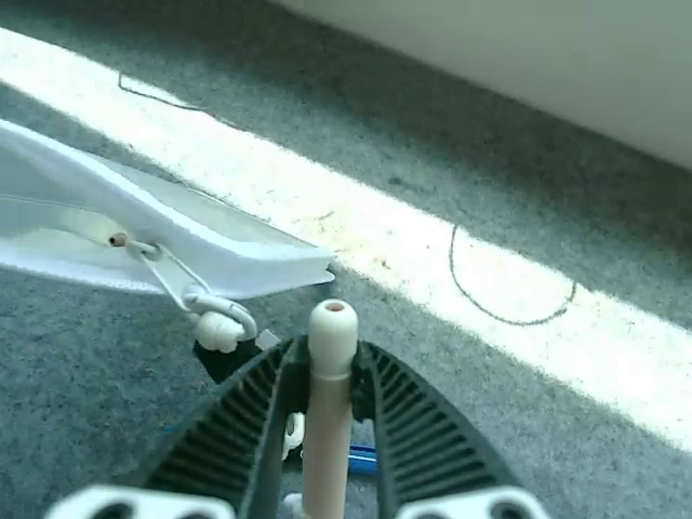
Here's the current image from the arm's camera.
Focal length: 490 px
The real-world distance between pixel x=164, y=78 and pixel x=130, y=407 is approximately 27.6 centimetres.
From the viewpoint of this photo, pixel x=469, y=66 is 43.7 centimetres away.
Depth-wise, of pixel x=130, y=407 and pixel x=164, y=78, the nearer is pixel x=130, y=407.
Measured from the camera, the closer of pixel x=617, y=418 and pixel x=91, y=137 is pixel x=617, y=418.
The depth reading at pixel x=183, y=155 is 38.4 centimetres.
